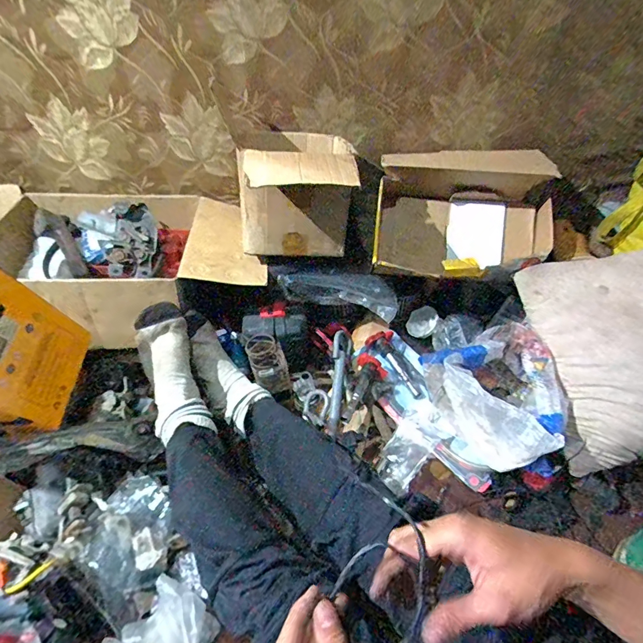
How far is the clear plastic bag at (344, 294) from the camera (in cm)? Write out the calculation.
Edge pixels: (277, 274), (399, 305)
True size ≈ 27.0 cm
Size in pixels = √((399 − 277)² + (305 − 274)²) = 126 px
Focal length ≈ 400 px
Distance = focal length × true size / size in pixels = 400 × 27.0 / 126 = 85.7 cm
